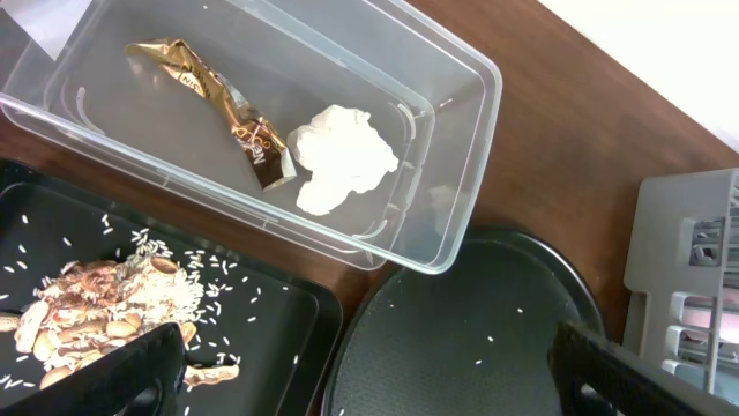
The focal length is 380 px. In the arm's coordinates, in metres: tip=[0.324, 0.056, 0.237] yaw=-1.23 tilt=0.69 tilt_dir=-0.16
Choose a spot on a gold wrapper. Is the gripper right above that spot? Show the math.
Gold wrapper: pixel (170, 51)
Going straight down, the gripper lands at: (262, 282)
Offset right in the image ~ -0.081 m
Offset up in the image ~ 0.173 m
Image right, in the arm's axes = (cos(yaw), sin(yaw)) = (cos(-1.23), sin(-1.23)) = (0.334, -0.942)
Image up, in the arm's axes = (-sin(yaw), cos(yaw)) = (0.942, 0.334)
Move = offset right * image right + offset up * image up = -0.081 * (0.334, -0.942) + 0.173 * (0.942, 0.334) = (0.136, 0.134) m
New position = tip + move = (0.324, 0.056) + (0.136, 0.134) = (0.460, 0.190) m
Distance to move = sqrt(0.136**2 + 0.134**2) = 0.191 m
Lined up (within 0.02 m)? 0.191 >= 0.02, so no
